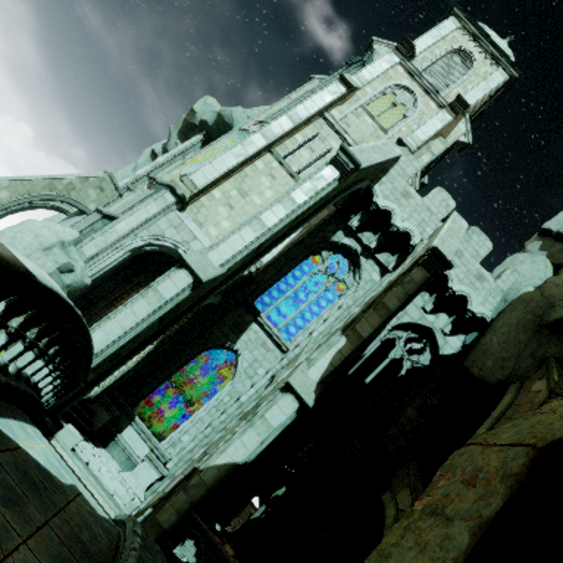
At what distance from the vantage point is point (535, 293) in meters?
19.6

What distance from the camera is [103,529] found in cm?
634

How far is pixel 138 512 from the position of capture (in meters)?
11.9

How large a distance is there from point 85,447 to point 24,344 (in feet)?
25.2

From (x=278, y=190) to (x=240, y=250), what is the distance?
830 cm

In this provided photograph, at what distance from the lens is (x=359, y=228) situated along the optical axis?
21.1 meters

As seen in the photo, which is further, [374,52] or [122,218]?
[374,52]

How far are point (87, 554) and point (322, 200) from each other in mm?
12881

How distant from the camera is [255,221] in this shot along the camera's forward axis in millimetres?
13725

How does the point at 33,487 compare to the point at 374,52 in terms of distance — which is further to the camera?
the point at 374,52

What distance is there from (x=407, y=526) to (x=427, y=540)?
0.88ft

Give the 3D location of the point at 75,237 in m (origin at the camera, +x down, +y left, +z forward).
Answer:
(-1.65, 7.71, 17.22)

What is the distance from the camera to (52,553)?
4.24 m

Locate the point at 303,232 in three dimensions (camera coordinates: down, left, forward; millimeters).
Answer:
(-2043, -857, 20069)

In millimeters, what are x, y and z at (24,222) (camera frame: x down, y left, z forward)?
(-2089, 9159, 16324)

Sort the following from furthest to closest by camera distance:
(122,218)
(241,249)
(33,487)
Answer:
(122,218) > (241,249) > (33,487)

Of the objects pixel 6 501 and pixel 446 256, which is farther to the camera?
pixel 446 256

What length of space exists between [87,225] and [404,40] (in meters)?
18.6

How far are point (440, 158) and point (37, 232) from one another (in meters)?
21.2

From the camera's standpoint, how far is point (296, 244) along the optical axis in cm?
2022

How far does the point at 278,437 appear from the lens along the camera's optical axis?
17.5 meters

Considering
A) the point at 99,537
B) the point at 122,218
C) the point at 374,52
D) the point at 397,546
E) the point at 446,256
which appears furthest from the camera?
the point at 374,52

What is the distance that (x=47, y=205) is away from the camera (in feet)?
92.4
